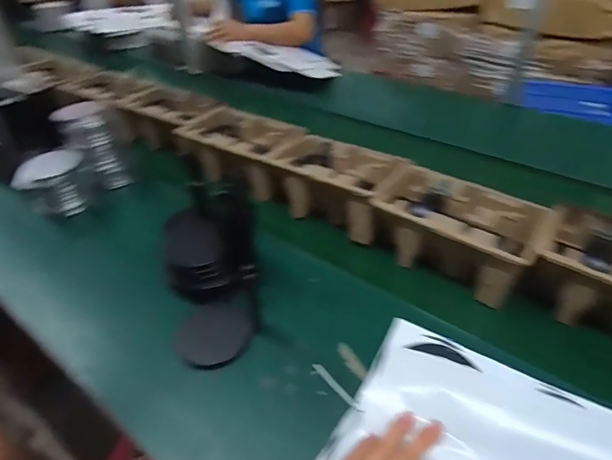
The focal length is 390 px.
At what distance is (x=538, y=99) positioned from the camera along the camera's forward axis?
1.440m

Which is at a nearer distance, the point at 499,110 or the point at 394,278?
the point at 394,278

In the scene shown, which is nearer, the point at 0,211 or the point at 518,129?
the point at 0,211

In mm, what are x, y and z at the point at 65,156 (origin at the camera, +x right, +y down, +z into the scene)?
(-462, -141, 747)

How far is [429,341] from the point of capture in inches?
15.78

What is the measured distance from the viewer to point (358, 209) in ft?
2.031

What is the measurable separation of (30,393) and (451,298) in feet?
3.952

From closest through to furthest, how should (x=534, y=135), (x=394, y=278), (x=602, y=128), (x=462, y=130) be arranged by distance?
(x=394, y=278)
(x=602, y=128)
(x=534, y=135)
(x=462, y=130)

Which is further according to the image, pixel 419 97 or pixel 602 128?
pixel 419 97

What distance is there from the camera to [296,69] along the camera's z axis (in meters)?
1.232

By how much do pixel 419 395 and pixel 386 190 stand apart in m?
0.335

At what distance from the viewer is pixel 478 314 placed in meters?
0.623

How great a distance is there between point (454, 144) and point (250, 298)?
5.095 feet

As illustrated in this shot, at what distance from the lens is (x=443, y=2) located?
1.873 meters

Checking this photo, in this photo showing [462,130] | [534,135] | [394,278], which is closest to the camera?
[394,278]

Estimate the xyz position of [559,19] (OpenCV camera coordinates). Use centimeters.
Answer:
(105.1, -87.2, 161.6)

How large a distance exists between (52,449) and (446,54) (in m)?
2.244

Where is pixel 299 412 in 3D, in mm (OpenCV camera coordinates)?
(-8, 209, 446)

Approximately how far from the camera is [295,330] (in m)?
0.515

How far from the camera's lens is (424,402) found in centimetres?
35.3

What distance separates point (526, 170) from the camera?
1.627 metres

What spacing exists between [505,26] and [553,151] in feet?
2.142

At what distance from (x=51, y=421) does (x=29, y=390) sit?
0.510 feet
